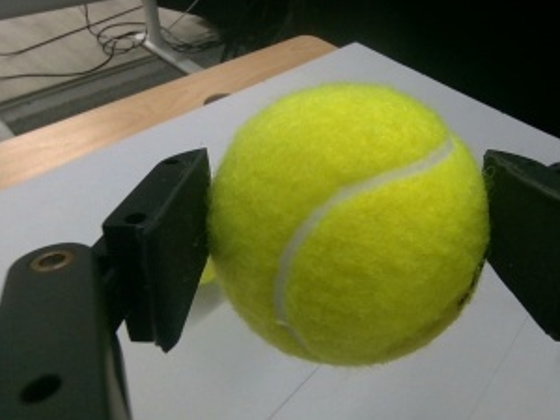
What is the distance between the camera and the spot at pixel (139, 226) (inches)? 2.9
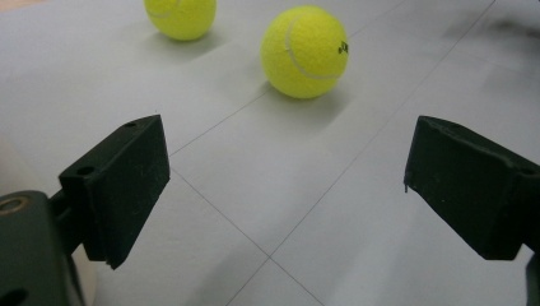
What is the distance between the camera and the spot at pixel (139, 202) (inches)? 3.1
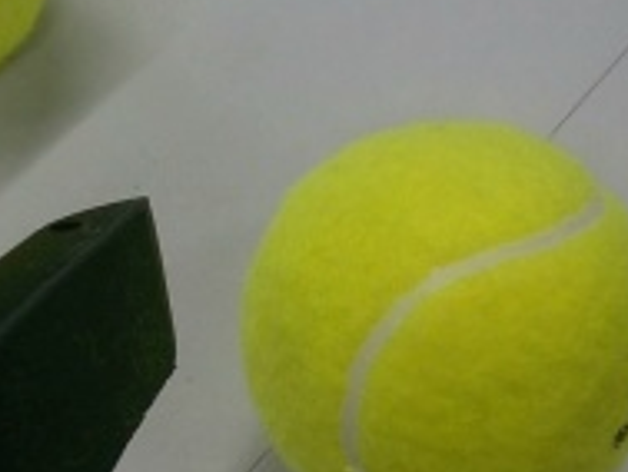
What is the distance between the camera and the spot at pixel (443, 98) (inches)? 6.7
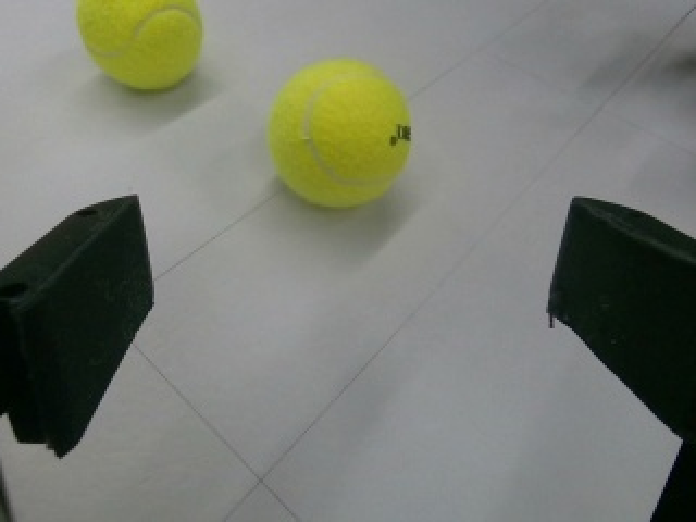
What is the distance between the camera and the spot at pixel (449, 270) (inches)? 8.8
